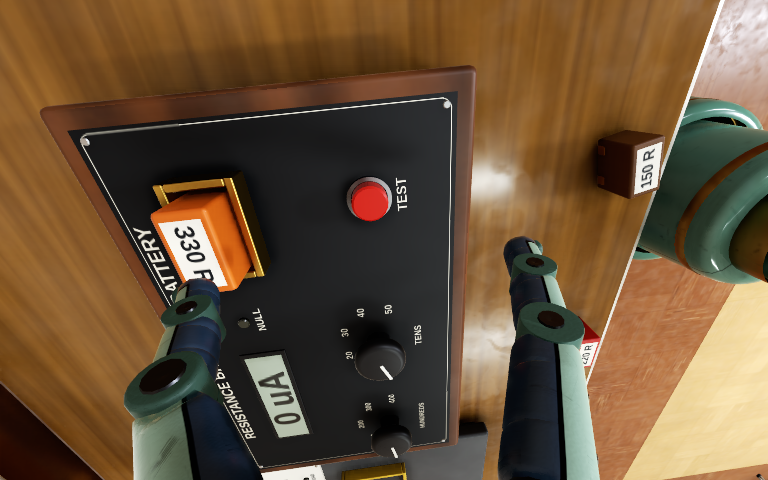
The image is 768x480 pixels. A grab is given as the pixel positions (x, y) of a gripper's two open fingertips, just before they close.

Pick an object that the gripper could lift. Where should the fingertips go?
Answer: [[356, 429], [422, 420]]

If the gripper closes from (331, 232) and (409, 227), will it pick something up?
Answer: No

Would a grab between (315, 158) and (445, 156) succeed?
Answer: No

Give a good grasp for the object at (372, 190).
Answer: [[329, 202], [408, 193]]

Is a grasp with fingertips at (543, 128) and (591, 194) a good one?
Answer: No

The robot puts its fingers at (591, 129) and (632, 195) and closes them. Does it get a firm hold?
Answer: Yes

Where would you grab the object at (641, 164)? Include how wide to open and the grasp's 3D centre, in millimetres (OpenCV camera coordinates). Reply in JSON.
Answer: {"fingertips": [[612, 208], [623, 105]], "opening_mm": 79, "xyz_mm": [176, -59, 217]}

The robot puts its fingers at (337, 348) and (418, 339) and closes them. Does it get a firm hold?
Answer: Yes

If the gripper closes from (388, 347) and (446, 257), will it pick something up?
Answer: No

